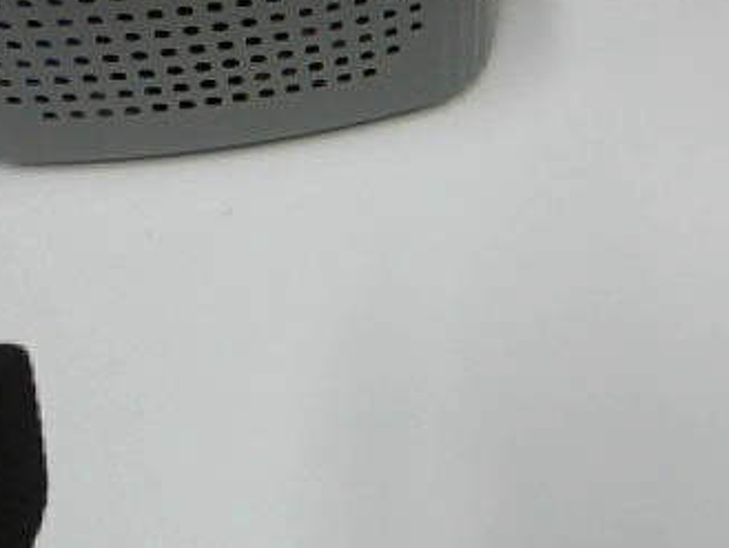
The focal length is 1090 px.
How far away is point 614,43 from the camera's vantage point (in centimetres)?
47.0

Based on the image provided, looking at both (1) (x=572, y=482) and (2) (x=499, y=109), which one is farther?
(2) (x=499, y=109)

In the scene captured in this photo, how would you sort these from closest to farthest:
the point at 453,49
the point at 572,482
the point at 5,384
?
1. the point at 5,384
2. the point at 572,482
3. the point at 453,49

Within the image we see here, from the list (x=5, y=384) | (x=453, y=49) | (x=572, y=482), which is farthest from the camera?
(x=453, y=49)

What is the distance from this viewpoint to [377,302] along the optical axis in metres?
0.410

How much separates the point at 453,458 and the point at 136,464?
0.345ft

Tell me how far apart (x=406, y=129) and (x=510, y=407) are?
131 millimetres

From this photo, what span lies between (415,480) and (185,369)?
0.302ft

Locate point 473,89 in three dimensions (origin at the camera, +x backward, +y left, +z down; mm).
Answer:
(-463, -46, -79)

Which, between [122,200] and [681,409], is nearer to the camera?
[681,409]

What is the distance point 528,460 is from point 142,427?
131mm

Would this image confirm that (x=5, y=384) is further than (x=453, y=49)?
No

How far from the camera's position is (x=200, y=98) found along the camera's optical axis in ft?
1.366

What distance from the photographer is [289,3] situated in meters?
0.377

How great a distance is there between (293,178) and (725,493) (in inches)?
7.95

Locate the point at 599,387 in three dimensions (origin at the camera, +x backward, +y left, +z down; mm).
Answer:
(-383, -82, 39)

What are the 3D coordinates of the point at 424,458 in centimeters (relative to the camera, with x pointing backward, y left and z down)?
(-37.6, -2.0, 6.1)

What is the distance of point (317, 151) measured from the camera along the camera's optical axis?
17.77 inches

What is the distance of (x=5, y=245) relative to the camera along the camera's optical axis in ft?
1.444

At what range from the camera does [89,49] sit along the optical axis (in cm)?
38.5

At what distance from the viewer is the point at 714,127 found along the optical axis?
0.440 meters

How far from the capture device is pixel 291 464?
38.1cm

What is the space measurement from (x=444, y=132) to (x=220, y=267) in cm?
10.6
